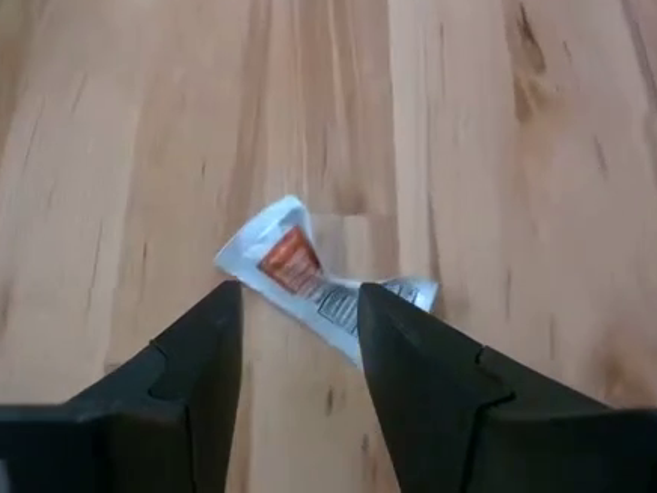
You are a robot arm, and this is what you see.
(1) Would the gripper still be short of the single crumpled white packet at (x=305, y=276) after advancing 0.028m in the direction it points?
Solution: yep
